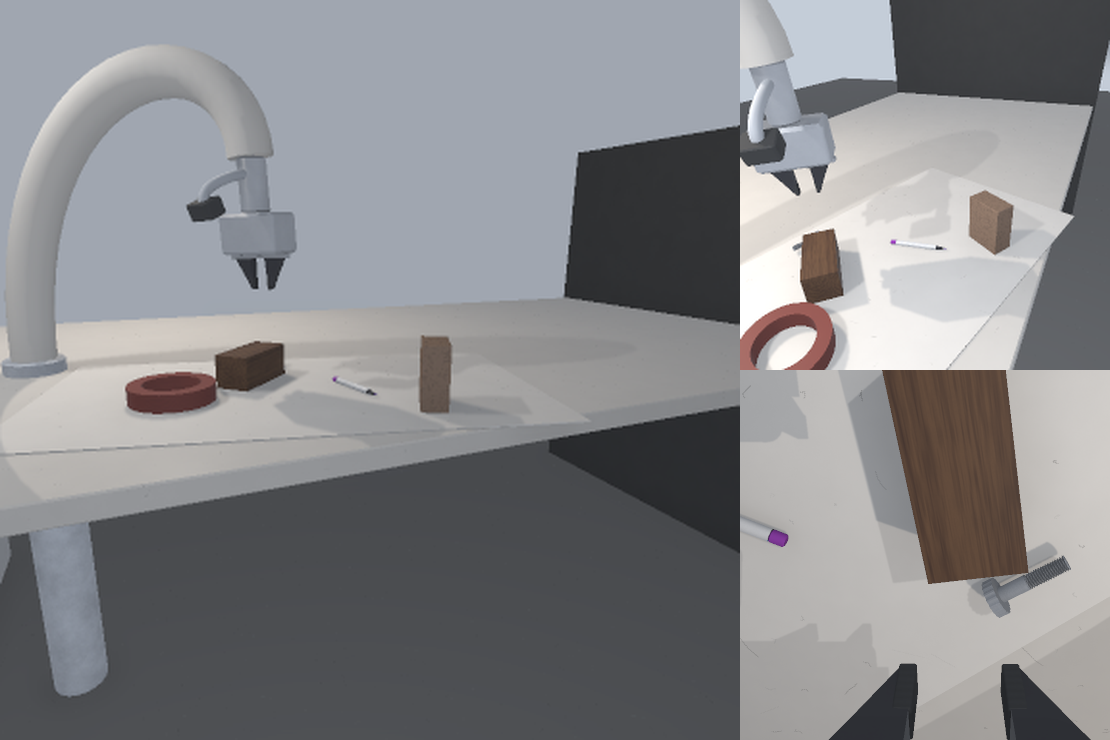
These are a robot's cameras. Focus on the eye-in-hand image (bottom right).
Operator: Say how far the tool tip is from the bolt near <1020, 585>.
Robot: 131 mm
